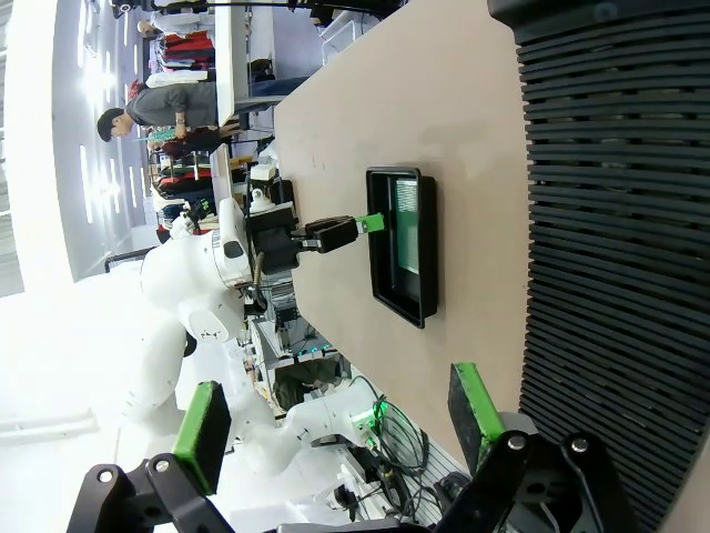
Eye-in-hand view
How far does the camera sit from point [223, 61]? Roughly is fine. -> 1.8 m
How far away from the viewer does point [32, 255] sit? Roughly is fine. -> 3.2 m
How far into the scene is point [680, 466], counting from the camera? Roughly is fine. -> 0.2 m
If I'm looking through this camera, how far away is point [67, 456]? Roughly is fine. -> 3.1 m
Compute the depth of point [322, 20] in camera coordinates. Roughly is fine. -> 2.1 m
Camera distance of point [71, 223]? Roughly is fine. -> 3.6 m
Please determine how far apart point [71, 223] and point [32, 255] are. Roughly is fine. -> 0.6 m
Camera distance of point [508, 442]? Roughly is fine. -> 0.1 m
